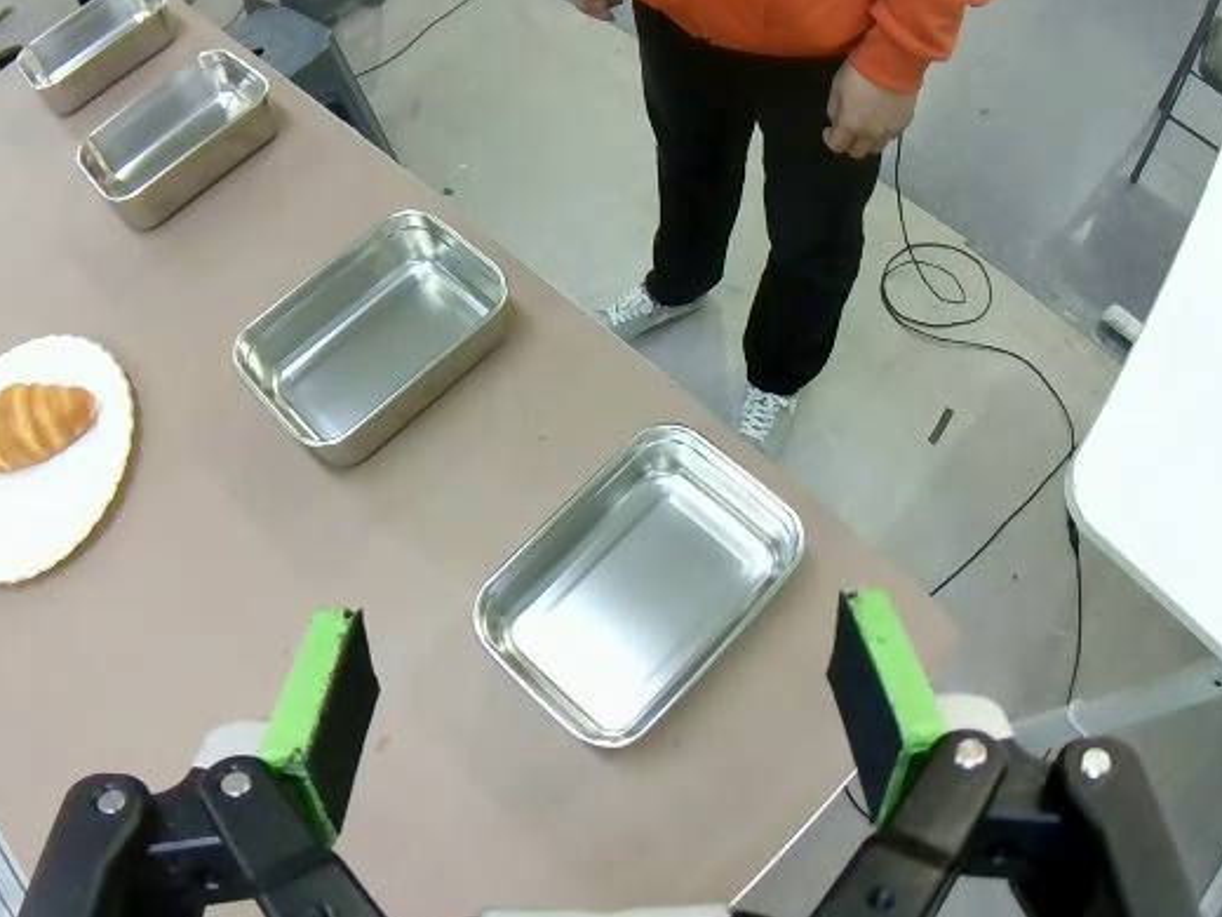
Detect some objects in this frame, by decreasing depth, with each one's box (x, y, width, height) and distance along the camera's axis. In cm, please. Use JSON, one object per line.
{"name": "gray plastic stool", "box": [228, 7, 167, 151], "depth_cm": 151.8}
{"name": "rectangular metal tray", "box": [78, 49, 197, 179], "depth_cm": 75.7}
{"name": "rectangular metal tray", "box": [233, 212, 275, 254], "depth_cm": 63.2}
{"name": "rectangular metal tray", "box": [475, 426, 329, 322], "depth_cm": 53.0}

